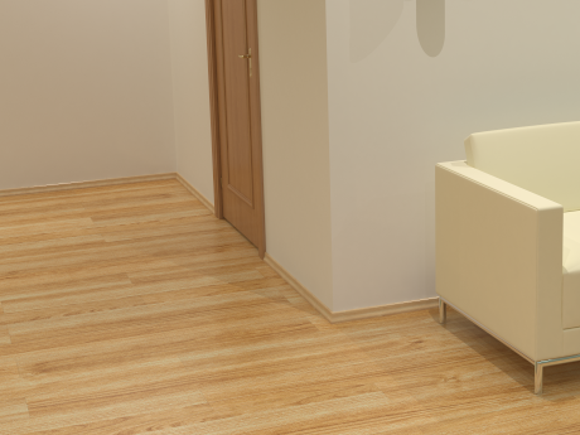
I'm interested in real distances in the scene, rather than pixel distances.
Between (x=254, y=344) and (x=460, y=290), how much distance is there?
36.5 inches

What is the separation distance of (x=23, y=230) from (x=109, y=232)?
55cm

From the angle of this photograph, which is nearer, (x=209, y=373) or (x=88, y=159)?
(x=209, y=373)

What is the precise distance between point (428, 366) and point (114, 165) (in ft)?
12.7

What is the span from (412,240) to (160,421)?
157 cm

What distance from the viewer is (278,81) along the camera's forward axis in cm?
554

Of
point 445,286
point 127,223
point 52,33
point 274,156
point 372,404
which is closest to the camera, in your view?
point 372,404

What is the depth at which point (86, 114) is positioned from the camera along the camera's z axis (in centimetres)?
777

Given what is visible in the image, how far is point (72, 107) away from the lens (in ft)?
25.3

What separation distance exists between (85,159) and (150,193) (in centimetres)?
57

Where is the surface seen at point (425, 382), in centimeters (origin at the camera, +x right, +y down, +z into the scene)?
(54, 65, 446)

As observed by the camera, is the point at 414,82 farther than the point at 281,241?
No

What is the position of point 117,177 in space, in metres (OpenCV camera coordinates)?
(-1.22, -0.29, 7.94)

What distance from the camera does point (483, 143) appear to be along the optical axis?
4800mm

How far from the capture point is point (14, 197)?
7.68 meters

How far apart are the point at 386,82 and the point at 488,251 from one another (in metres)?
0.93

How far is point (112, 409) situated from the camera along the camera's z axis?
14.2ft

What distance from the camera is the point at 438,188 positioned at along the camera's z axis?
16.1ft

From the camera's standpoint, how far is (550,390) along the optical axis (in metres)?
4.36

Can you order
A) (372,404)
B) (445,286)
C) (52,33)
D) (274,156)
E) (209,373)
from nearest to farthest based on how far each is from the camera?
(372,404)
(209,373)
(445,286)
(274,156)
(52,33)

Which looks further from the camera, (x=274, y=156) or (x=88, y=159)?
(x=88, y=159)

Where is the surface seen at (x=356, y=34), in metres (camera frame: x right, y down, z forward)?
(0.29, -0.80, 4.84)

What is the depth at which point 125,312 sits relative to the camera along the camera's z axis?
5.38 meters
